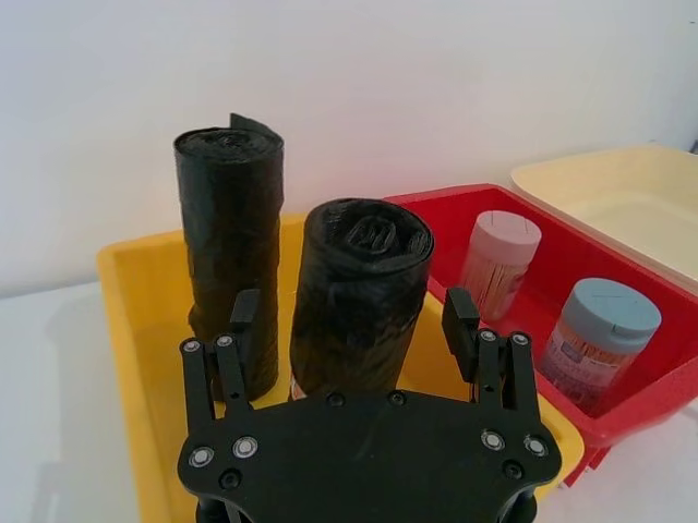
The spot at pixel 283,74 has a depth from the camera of 35.0 cm.
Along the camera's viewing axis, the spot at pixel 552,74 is 49.6 cm out.
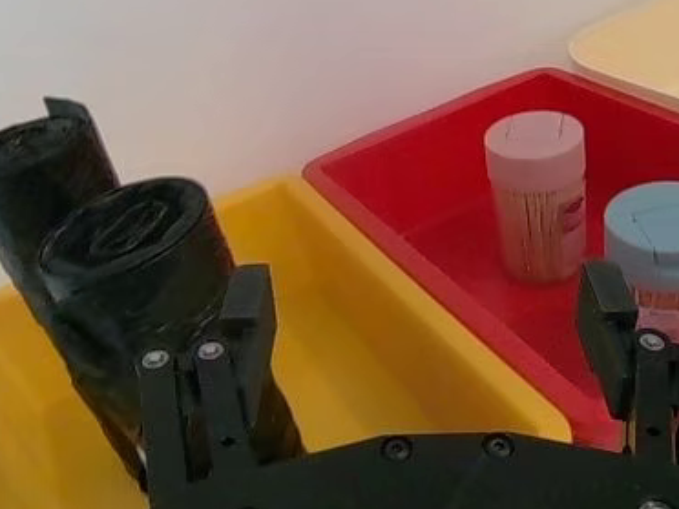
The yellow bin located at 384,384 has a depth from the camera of 37.0 cm.
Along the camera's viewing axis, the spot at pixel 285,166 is 46.8 cm out.
